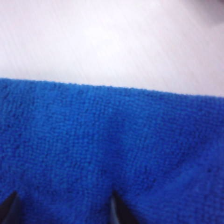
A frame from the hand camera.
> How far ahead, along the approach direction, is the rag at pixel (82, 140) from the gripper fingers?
Close to 1.7 centimeters.
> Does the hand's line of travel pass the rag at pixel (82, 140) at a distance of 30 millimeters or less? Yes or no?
yes
